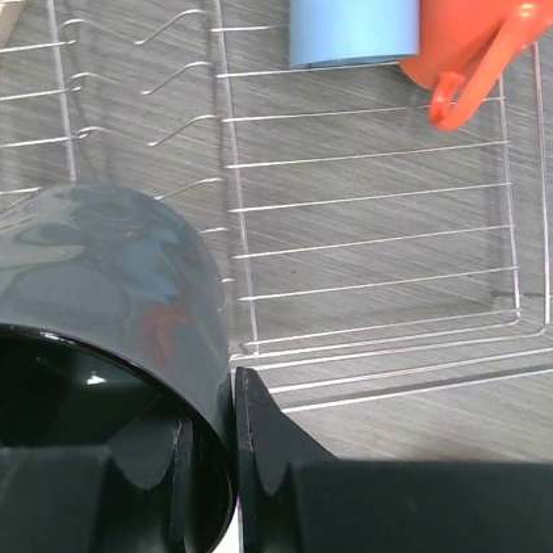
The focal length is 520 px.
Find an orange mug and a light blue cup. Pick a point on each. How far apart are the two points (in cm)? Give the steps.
Orange mug: at (470, 38), depth ≈ 28.4 cm
Light blue cup: at (334, 32), depth ≈ 28.2 cm
Offset in the image plane ≈ 7.7 cm
Depth offset = 28.4 − 28.2 = 0.2 cm
Total distance = √(offset in the image plane² + depth offset²) = √(7.7² + 0.2²) = 7.7 cm
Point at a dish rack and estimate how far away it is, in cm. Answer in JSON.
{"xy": [392, 262], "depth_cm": 38.5}
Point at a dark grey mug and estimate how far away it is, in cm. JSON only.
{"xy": [97, 276], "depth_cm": 11.0}
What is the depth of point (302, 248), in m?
0.381
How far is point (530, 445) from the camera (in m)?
0.399
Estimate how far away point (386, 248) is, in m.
0.384
